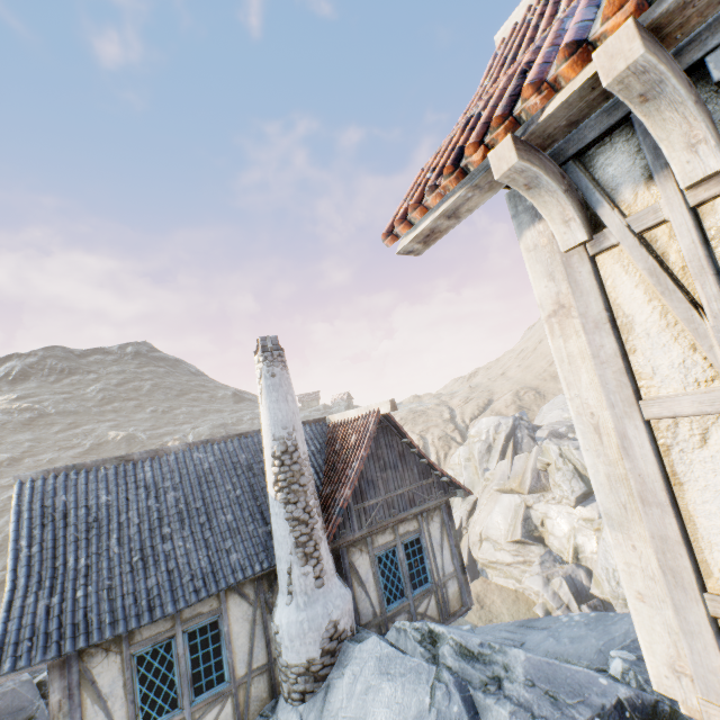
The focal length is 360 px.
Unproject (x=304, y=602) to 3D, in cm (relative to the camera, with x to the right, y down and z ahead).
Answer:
(-112, 489, 726)

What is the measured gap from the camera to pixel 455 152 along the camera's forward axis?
2.17 m

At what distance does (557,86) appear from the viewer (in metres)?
1.61

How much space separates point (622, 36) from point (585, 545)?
104ft

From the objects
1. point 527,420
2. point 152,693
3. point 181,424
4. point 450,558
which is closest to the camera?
point 152,693

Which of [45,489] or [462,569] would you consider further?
[462,569]

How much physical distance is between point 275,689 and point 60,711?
3.77m

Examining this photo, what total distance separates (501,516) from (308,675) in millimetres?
27943

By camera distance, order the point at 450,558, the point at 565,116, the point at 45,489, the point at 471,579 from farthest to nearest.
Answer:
the point at 471,579 → the point at 450,558 → the point at 45,489 → the point at 565,116

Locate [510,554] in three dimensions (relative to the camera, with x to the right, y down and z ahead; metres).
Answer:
(11.71, 15.13, 28.06)

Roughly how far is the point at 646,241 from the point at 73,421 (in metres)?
83.8

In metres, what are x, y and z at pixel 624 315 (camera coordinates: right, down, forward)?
(1.37, -0.23, 1.86)

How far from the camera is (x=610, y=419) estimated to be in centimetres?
200

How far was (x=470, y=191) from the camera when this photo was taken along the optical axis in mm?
2199

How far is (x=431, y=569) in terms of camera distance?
9.71 metres

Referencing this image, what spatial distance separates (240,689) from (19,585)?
462 centimetres

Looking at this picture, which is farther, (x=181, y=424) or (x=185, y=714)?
(x=181, y=424)

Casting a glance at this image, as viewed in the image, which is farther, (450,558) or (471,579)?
(471,579)

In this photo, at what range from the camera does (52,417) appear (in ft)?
213

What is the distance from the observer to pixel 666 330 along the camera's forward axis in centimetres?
171

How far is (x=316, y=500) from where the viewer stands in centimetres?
806

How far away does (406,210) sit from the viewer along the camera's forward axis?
8.54 ft

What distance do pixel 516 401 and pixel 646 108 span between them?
5626 cm
